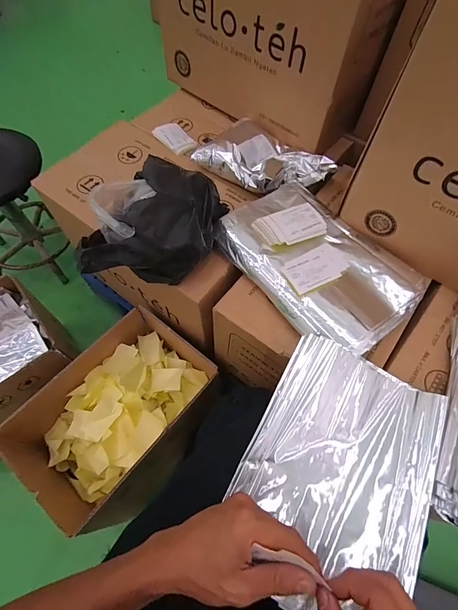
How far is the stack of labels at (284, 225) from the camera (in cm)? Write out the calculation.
Edges: (260, 236), (322, 216)
Real size ≈ 10.9 cm
Size in the image = √((322 − 260)² + (236 − 216)²) = 65 px
Focal length ≈ 320 px
Depth = focal length × real size ÷ size in the image = 320 × 10.9 ÷ 65 = 53.7 cm
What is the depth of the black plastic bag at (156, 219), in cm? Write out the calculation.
Edges: (170, 162), (81, 273)
Real size ≈ 22.4 cm
Size in the image = √((170 − 81)² + (273 − 162)²) = 142 px
Depth = focal length × real size ÷ size in the image = 320 × 22.4 ÷ 142 = 50.5 cm
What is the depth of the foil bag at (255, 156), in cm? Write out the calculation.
Edges: (191, 155), (336, 169)
Real size ≈ 29.5 cm
Size in the image = √((336 − 191)² + (169 − 155)²) = 146 px
Depth = focal length × real size ÷ size in the image = 320 × 29.5 ÷ 146 = 64.7 cm
